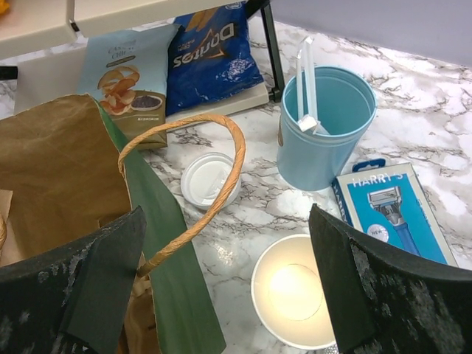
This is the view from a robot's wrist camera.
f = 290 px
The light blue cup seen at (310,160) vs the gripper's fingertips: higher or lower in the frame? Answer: The light blue cup seen at (310,160) is higher in the frame.
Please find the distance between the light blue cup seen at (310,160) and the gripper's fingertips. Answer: Something like 24.4 cm.
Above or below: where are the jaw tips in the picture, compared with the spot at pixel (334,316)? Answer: The jaw tips appear above the spot at pixel (334,316) in the picture.
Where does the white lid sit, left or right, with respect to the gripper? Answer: Should be left.
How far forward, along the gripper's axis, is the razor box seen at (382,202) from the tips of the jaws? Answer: 15.4 cm in the pointing direction.
